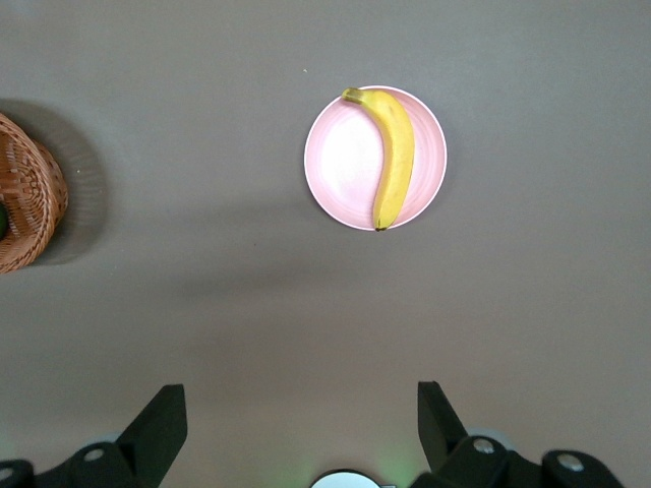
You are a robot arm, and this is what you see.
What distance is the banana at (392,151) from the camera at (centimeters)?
52.1cm
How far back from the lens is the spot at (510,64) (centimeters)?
52.6cm
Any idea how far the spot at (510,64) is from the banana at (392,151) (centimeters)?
20.1cm
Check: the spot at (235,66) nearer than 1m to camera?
Yes
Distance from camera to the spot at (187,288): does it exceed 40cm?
Yes
